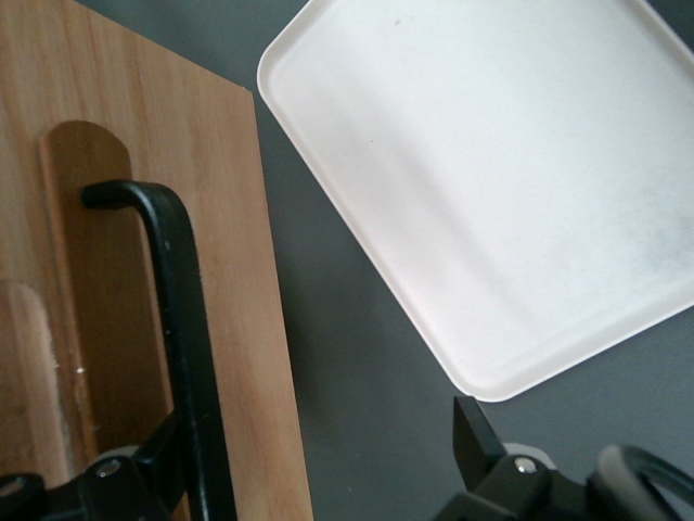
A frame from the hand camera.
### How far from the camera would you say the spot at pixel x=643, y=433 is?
0.317 m

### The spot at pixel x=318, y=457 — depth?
0.435 m

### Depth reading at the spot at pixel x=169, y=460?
0.113 m

